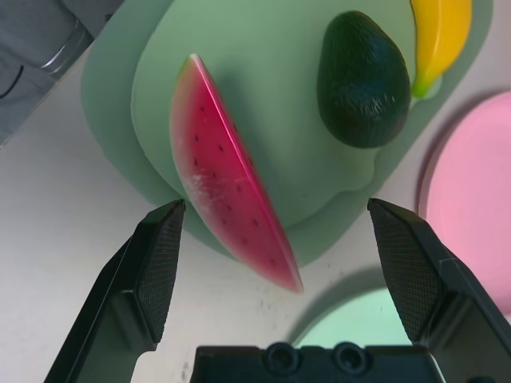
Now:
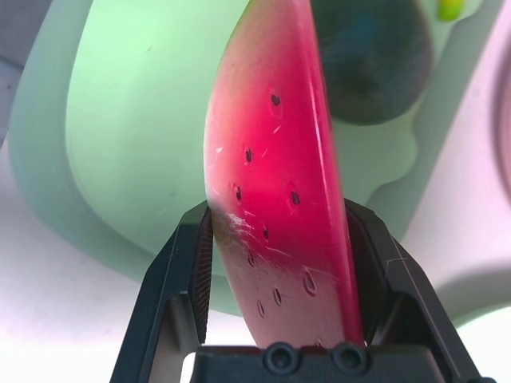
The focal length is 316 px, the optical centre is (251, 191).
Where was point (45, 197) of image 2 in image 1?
[94, 116]
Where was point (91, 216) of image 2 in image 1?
[129, 143]
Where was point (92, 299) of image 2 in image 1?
[109, 209]
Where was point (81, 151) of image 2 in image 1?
[136, 89]
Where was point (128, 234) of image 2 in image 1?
[155, 167]
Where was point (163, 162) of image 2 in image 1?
hidden
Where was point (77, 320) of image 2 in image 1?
[92, 223]
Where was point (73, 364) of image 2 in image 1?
[78, 257]
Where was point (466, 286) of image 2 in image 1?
[375, 267]
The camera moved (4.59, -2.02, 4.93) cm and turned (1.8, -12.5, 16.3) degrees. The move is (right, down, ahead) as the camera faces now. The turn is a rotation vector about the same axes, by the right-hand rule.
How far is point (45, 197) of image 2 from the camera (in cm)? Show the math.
Match in image 1: (94, 116)
Lens distortion: small
With the camera's turn undone = (94, 116) rotated by (-1.8, 12.5, -16.3) degrees = (161, 166)
Shift in x = 161 − 45 = 116 px
Pixels from centre = 161 − 251 = -90 px
Depth = (focal length × move right − pixels from centre × move ahead) / shift = (316 × 4.59 − (-90) × 4.93) / 116 = (1450.44 − (-443.7)) / 116 = 1894.14 / 116 = 16.3 cm
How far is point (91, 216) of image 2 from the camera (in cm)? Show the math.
Match in image 1: (129, 143)
Lens distortion: small
With the camera's turn undone = (129, 143) rotated by (-1.8, 12.5, -16.3) degrees = (196, 180)
Shift in x = 196 − 91 = 105 px
Pixels from centre = 196 − 251 = -55 px
Depth = (focal length × move right − pixels from centre × move ahead) / shift = (316 × 4.59 − (-55) × 4.93) / 105 = (1450.44 − (-271.15)) / 105 = 1721.59 / 105 = 16.4 cm
